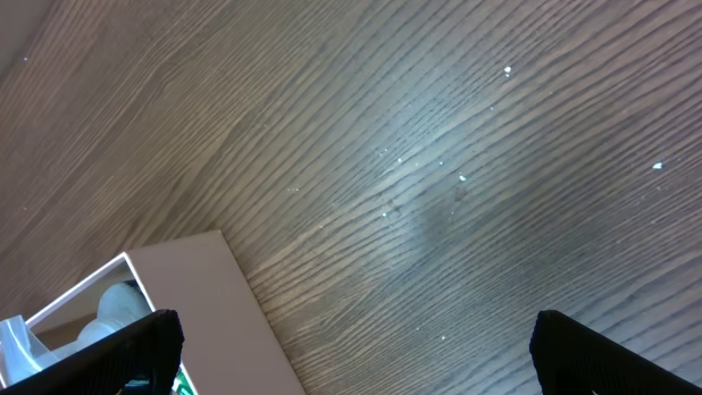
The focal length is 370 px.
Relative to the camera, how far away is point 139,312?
25.8cm

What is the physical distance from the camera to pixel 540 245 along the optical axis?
27.1 cm

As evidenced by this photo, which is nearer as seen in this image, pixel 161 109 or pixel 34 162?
pixel 161 109

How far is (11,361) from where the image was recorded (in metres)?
0.205

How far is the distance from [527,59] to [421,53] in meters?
0.077

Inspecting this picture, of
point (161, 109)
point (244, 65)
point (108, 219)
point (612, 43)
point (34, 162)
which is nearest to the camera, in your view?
point (612, 43)

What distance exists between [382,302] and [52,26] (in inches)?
18.30

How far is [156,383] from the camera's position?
8.6 cm

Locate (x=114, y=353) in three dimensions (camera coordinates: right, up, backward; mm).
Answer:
(-47, -31, -72)

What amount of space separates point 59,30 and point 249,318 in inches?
15.04

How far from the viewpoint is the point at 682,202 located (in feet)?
0.796

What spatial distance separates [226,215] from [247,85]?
0.403 ft

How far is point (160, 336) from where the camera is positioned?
8.8 centimetres

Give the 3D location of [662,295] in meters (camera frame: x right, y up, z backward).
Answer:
(0.213, -0.067, -0.249)

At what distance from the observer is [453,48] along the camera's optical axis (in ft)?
0.921

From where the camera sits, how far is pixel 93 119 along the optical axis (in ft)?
1.305

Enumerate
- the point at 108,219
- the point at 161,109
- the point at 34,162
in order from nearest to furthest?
1. the point at 161,109
2. the point at 108,219
3. the point at 34,162

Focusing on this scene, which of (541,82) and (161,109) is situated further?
(161,109)

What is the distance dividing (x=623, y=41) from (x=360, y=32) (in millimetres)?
187

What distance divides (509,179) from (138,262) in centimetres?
27.8

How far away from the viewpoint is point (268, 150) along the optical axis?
1.099ft

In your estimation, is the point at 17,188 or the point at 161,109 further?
the point at 17,188

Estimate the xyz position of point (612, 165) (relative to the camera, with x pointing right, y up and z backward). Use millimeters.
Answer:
(182, 22, -253)
